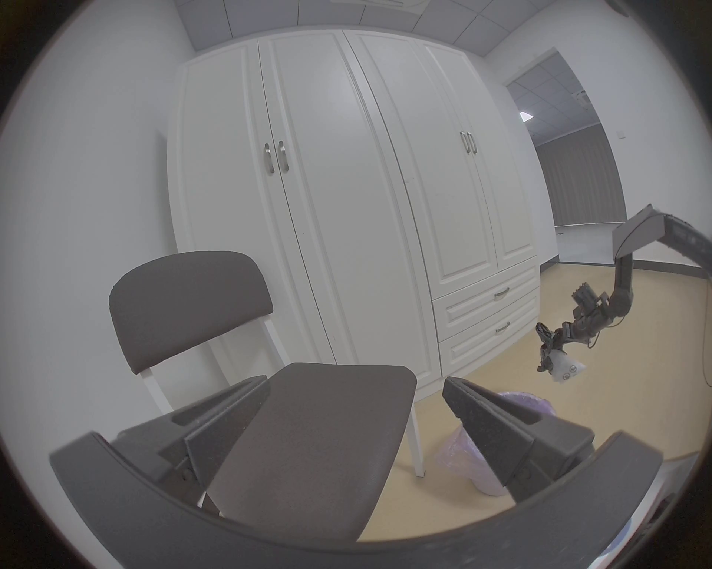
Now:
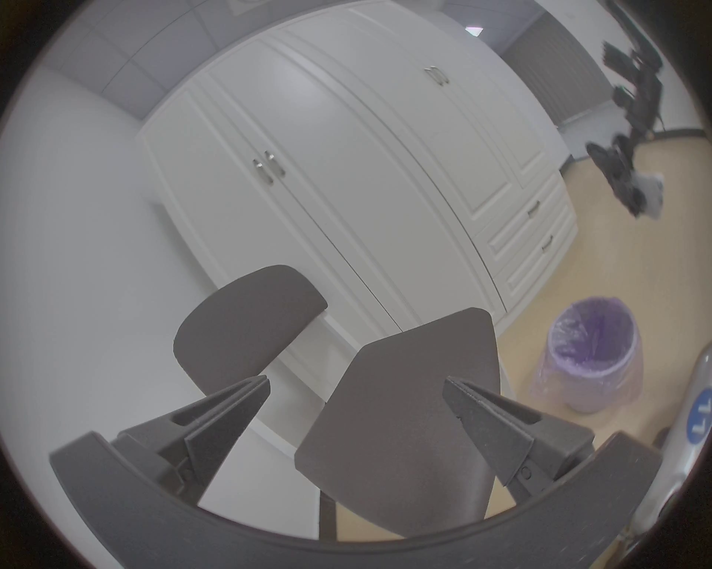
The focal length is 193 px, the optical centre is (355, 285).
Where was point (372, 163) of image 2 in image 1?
[371, 197]
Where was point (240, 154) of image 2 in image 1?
[256, 132]
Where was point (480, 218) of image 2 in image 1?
[448, 284]
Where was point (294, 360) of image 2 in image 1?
[222, 350]
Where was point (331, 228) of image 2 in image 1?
[307, 240]
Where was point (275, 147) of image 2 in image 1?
[291, 141]
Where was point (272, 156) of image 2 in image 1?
[284, 148]
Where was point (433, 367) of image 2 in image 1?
[344, 410]
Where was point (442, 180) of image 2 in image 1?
[427, 238]
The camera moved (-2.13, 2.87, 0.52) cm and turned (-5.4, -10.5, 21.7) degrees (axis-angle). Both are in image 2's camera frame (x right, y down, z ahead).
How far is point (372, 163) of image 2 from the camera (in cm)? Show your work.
In image 1: (371, 197)
Lens distortion: too large to triangulate
Depth by eye ≈ 55.5 cm
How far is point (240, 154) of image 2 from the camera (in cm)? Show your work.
In image 1: (256, 132)
Lens distortion: too large to triangulate
Depth by eye ≈ 50.8 cm
